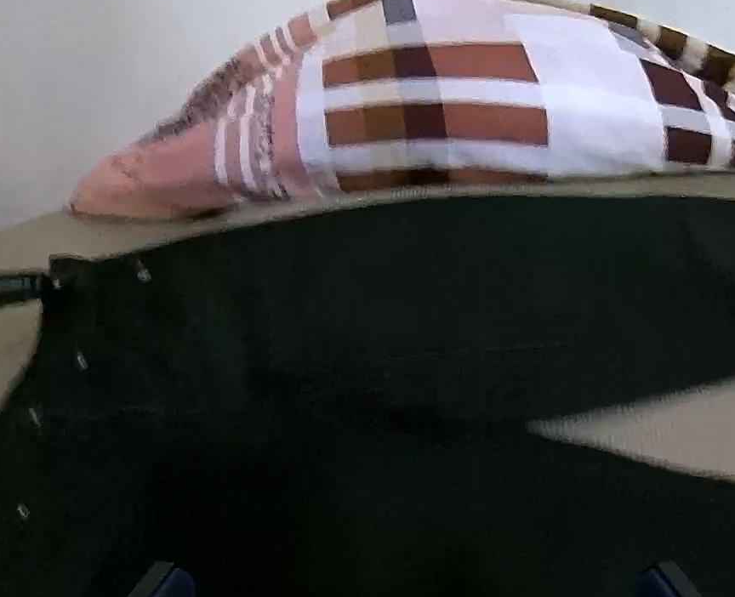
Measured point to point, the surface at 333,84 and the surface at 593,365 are 27.9 centimeters apart.
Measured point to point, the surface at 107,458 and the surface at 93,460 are 1.0 centimeters apart.
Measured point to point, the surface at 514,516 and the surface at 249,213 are 32.5 centimeters apart.
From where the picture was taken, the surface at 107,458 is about 25.3 centimeters away.
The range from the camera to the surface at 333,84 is 38.2 centimeters.
